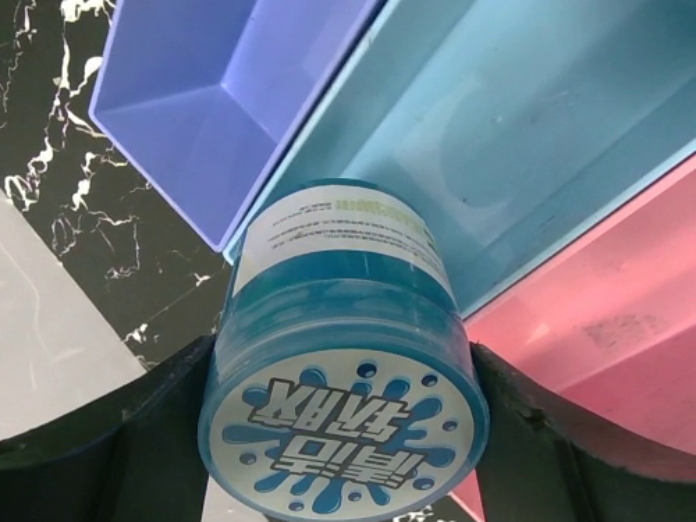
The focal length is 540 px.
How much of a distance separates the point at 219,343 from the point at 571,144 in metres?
0.141

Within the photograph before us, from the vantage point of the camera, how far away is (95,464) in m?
0.069

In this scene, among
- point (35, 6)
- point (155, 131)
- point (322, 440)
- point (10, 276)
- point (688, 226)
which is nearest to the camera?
point (322, 440)

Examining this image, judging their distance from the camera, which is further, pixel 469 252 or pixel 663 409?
pixel 469 252

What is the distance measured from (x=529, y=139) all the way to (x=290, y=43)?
10.5 centimetres

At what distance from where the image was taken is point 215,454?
111mm

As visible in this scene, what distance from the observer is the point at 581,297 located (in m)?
0.215

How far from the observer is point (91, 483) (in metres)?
0.067

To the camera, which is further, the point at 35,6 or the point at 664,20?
the point at 35,6

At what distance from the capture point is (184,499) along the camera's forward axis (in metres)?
0.104

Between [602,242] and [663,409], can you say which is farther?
[602,242]

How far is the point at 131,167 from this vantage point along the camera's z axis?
0.321 m

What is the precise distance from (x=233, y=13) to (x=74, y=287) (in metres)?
0.280

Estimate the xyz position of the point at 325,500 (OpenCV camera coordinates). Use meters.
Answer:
(-0.005, 0.055, 0.122)

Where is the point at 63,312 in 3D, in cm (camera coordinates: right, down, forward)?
(-21.2, 3.8, 40.2)

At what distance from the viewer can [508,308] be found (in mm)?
234

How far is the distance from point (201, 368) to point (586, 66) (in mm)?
152

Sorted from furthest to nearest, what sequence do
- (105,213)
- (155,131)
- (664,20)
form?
(105,213)
(155,131)
(664,20)

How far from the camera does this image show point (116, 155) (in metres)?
0.324

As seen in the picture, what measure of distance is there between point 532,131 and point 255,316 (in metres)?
0.132

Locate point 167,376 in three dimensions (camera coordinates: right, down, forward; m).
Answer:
(-0.037, 0.024, 0.111)

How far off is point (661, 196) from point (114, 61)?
19.5 centimetres

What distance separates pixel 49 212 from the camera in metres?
0.389
